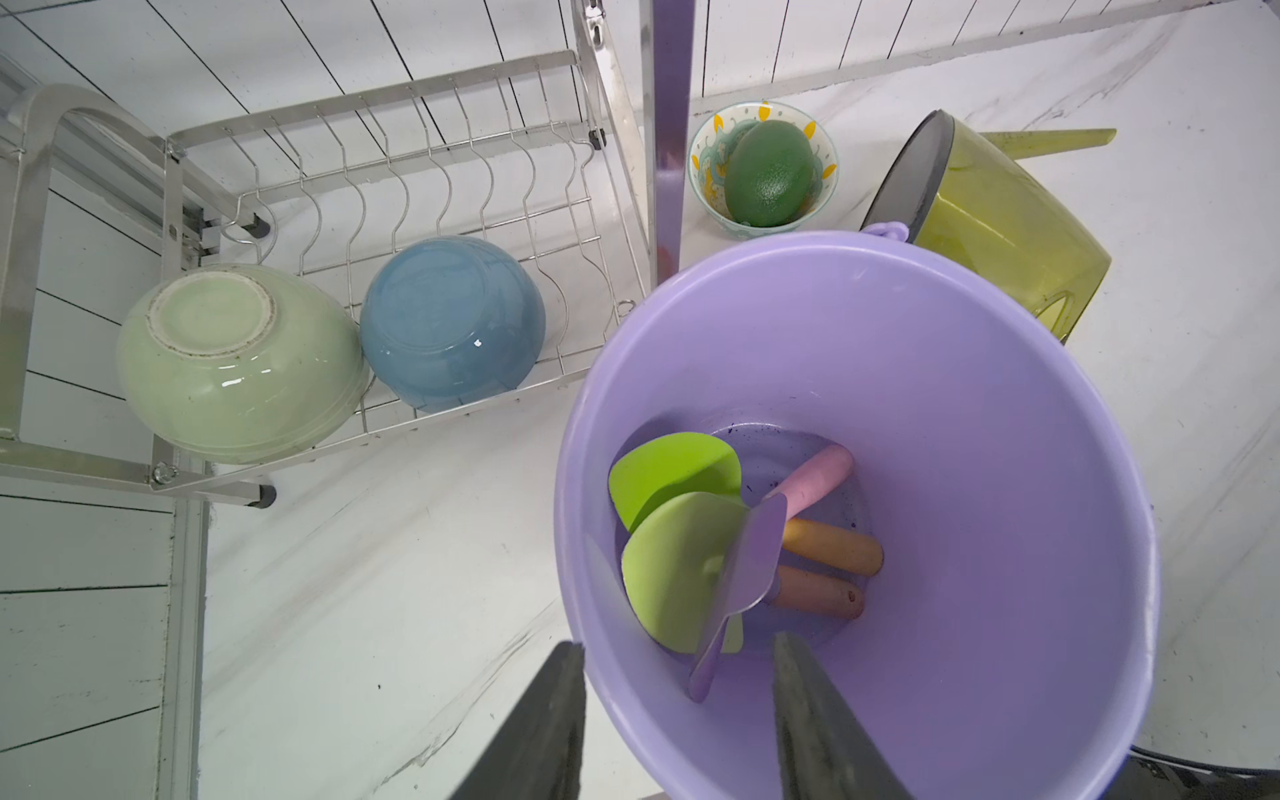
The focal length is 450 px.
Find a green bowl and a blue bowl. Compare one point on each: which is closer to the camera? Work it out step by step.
Green bowl: at (235, 361), depth ≈ 22.8 cm
Blue bowl: at (451, 325), depth ≈ 26.2 cm
Compare the depths: 22.8 < 26.2
Answer: green bowl
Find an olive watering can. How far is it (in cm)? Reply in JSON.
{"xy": [1004, 229], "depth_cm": 28.2}
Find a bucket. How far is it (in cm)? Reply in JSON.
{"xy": [901, 249], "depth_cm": 18.2}
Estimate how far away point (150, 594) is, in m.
0.315
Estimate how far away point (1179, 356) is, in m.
0.368
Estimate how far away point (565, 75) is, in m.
0.371
